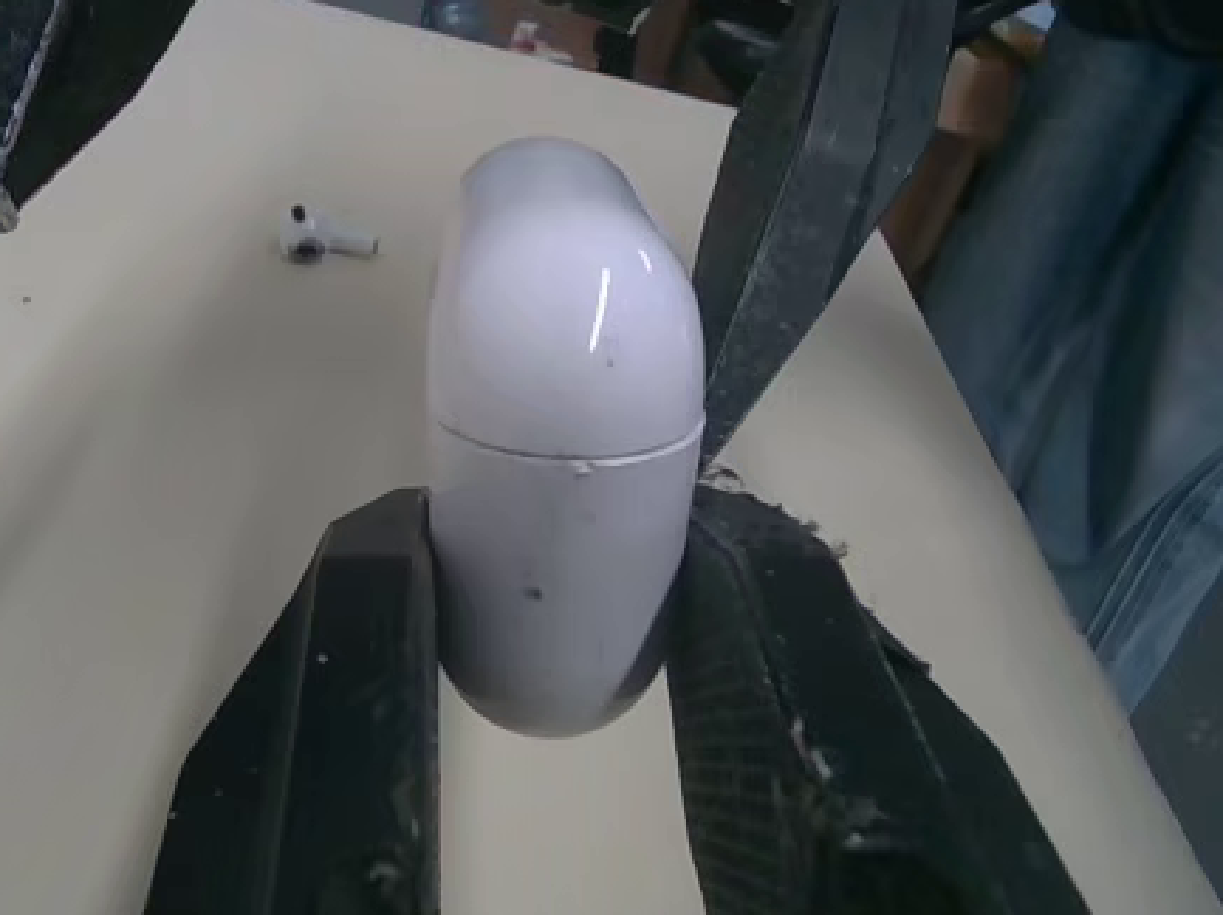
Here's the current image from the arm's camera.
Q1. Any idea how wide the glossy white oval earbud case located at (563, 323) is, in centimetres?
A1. Probably around 1.9 centimetres.

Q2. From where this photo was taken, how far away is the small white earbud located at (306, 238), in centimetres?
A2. Depth: 31.0 centimetres.

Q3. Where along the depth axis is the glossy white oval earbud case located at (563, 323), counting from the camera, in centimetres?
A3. Its depth is about 7.4 centimetres.

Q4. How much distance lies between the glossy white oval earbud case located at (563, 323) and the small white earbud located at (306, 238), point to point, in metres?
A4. Straight line: 0.245 metres.

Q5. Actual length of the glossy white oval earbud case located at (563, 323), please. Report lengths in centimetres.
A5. I'd say 4.6 centimetres.

